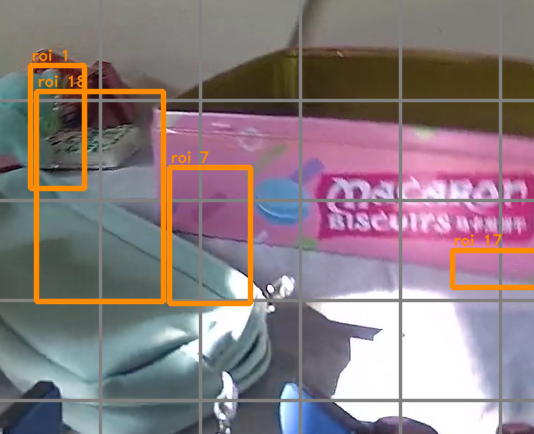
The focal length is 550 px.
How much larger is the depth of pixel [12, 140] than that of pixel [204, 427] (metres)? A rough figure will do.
Roughly 0.20 m farther from the camera.
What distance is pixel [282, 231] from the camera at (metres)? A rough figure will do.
About 0.30 m from the camera.
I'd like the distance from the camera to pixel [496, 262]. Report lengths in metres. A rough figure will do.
It's 0.26 m away.
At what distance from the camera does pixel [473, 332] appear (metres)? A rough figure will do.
Roughly 0.23 m.
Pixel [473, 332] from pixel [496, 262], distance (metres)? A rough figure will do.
roughly 0.05 m
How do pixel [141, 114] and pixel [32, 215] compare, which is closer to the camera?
Looks like pixel [32, 215].
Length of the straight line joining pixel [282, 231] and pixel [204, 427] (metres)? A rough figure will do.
0.13 m
